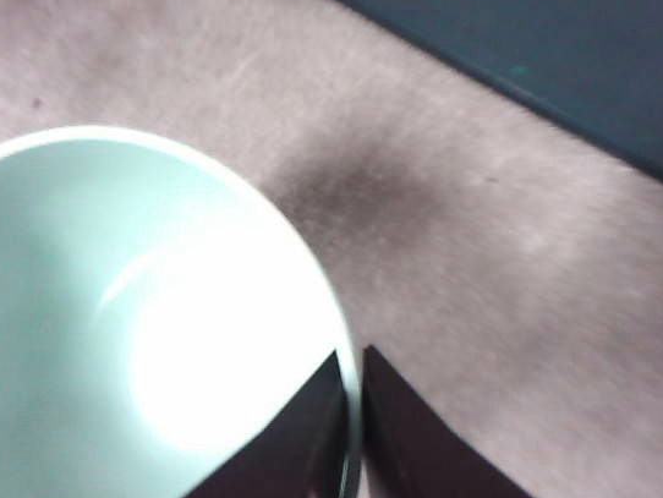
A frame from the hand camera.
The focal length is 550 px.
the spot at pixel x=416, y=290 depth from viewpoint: 19.2 cm
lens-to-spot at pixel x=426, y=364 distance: 18.7 cm
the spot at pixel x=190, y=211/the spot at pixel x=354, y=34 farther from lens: The spot at pixel x=354, y=34
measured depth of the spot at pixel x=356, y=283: 19.7 cm
